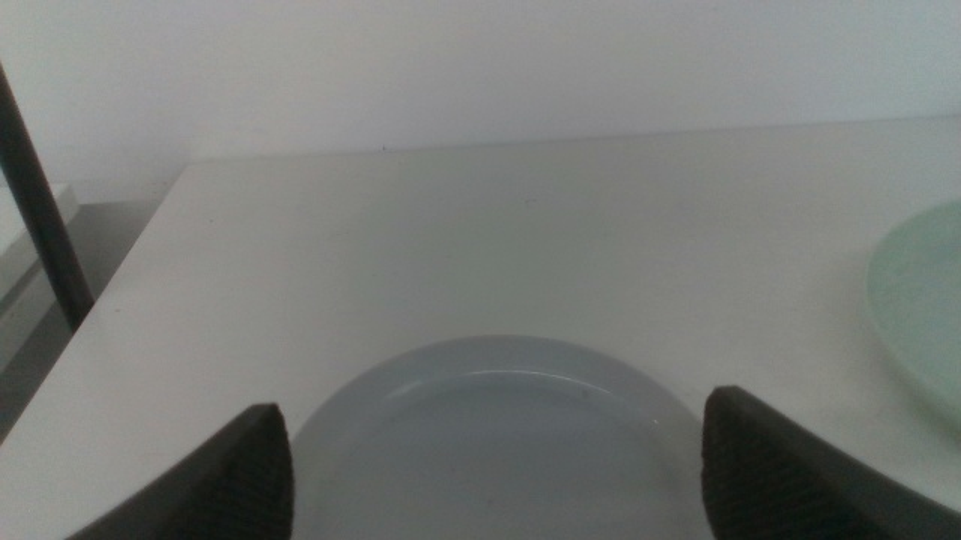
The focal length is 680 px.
| forward distance from the fingertips along the gripper's pointing direction to the dark rod (cm) | 28.4 |
| hand lateral shift for the green bowl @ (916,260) (cm; positive means right) | 27.3 |
| left or right from the fingertips to the dark rod | left |
| forward gripper travel left to the green bowl (cm) | 30.1 |
